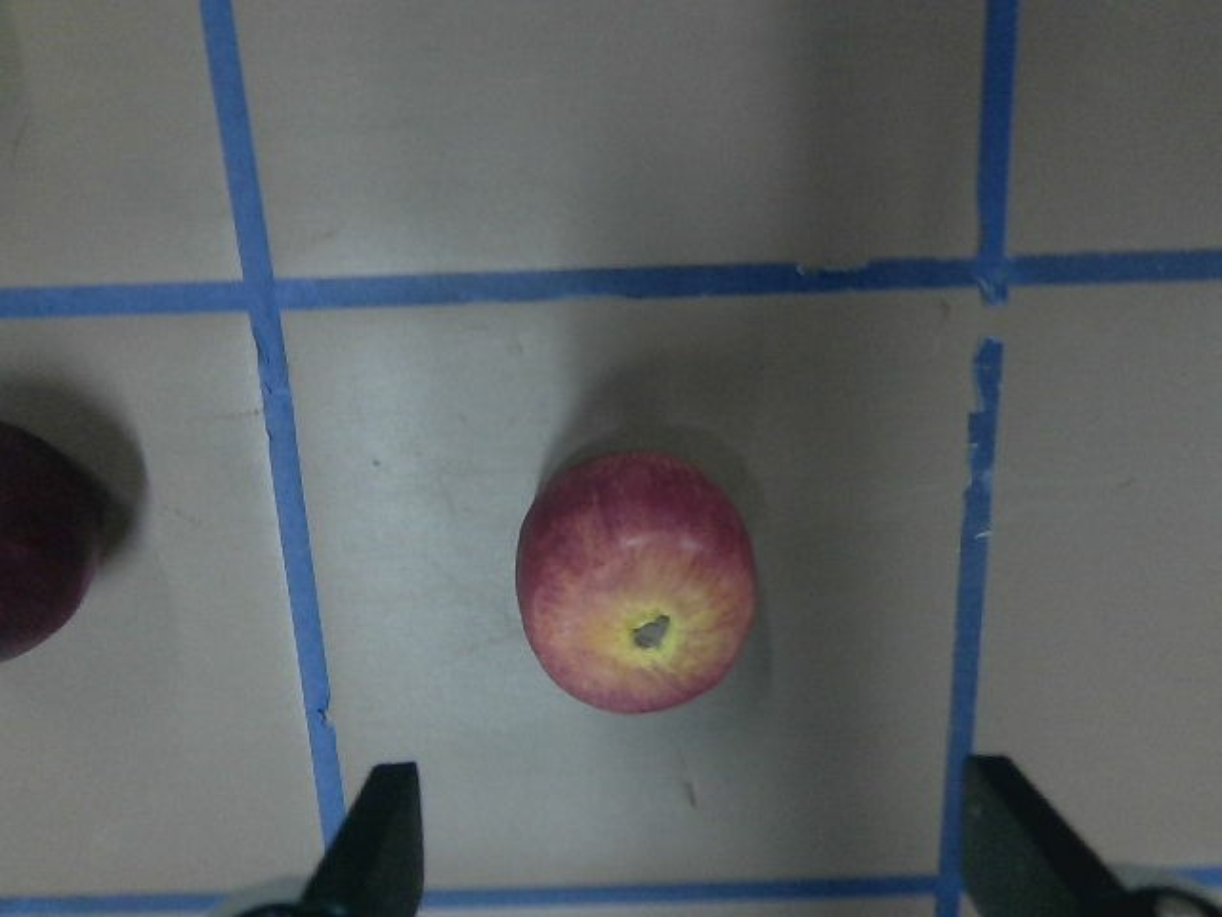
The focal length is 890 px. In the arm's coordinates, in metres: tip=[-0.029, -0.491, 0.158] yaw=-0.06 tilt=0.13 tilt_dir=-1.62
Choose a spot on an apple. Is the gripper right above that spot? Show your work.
Apple: pixel (634, 545)
Where the gripper would land: (661, 591)
Offset right in the image ≈ -0.008 m
Offset up in the image ≈ 0.014 m
Image right, in the arm's axes = (cos(yaw), sin(yaw)) = (cos(-0.06), sin(-0.06)) = (0.998, -0.060)
Image up, in the arm's axes = (-sin(yaw), cos(yaw)) = (0.060, 0.998)
Move = offset right * image right + offset up * image up = -0.008 * (0.998, -0.060) + 0.014 * (0.060, 0.998) = (-0.007, 0.014) m
Goal = tip + move = (-0.029, -0.491) + (-0.007, 0.014) = (-0.036, -0.477) m
Distance to move = sqrt((-0.007)^2 + 0.014^2) = 0.016 m
Lined up (within 0.02 m)? 0.016 < 0.02, so yes
